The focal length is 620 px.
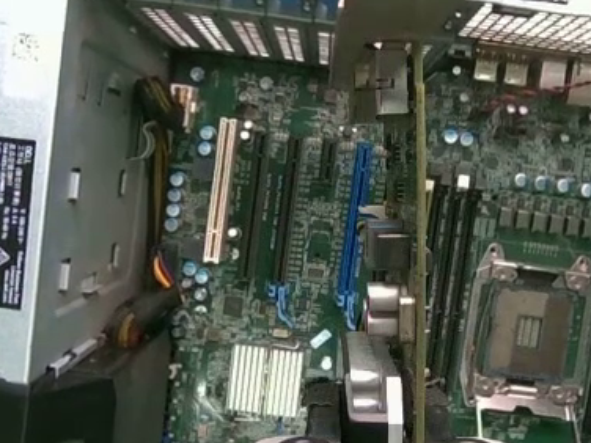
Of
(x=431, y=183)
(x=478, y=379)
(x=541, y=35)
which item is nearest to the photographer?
(x=541, y=35)

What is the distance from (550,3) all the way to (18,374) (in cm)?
24.4

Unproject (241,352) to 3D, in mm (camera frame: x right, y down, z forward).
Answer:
(-32, 80, 380)

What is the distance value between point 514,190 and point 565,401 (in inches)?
5.28

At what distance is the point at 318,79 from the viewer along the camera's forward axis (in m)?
0.37

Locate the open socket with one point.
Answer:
(527, 333)

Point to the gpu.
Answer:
[418, 239]

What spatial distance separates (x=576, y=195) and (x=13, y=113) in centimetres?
30.7

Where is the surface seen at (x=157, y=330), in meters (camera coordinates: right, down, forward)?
(-0.074, 0.059, 0.340)

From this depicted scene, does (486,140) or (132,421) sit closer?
(132,421)

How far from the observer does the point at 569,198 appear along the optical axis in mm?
367

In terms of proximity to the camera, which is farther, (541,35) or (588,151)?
(588,151)

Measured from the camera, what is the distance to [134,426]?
31.2 cm

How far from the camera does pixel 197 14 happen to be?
282 millimetres

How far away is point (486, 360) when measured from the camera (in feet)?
1.23

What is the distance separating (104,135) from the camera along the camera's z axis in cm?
29.1

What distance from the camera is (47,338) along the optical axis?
25.6 cm

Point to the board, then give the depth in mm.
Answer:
(307, 302), 379 mm

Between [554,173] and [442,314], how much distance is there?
11.0 centimetres

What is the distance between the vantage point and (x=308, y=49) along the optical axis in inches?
12.66
